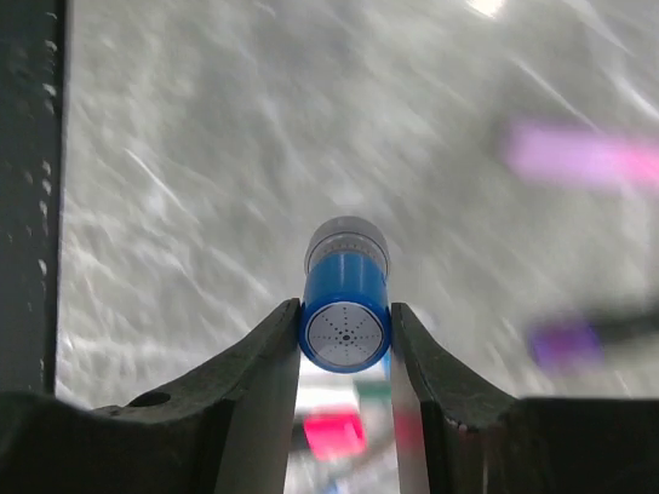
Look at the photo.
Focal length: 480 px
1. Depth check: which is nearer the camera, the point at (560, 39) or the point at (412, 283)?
the point at (560, 39)
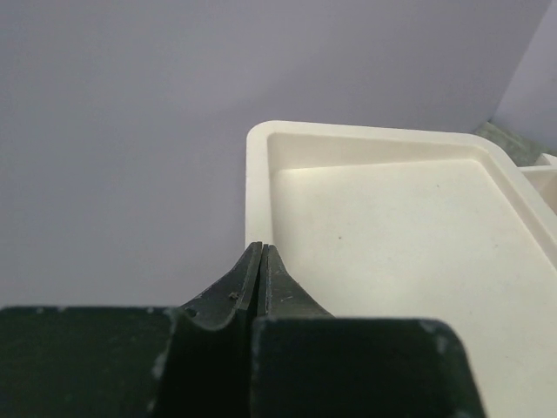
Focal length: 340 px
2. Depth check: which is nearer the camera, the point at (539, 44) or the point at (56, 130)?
the point at (56, 130)
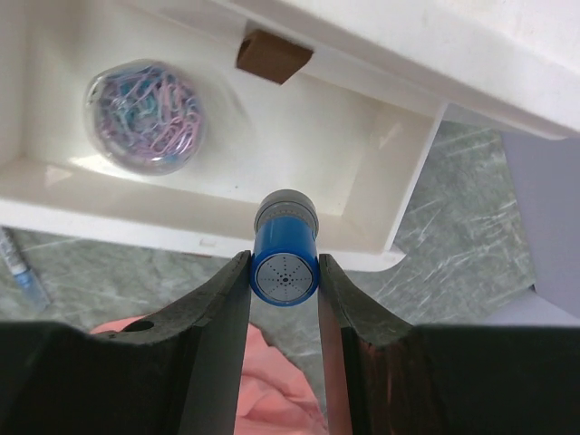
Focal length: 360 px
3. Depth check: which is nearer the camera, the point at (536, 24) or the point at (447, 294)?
the point at (536, 24)
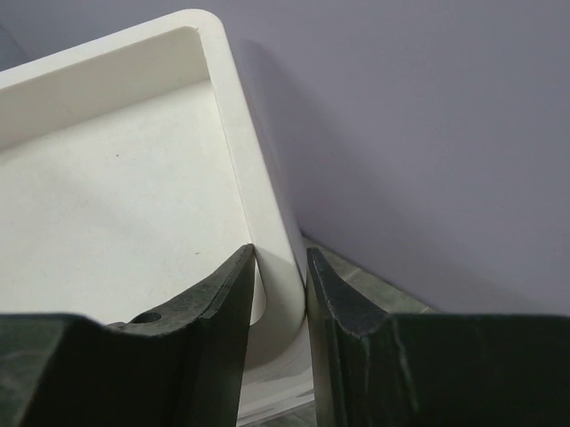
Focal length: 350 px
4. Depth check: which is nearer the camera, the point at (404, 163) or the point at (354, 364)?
the point at (354, 364)
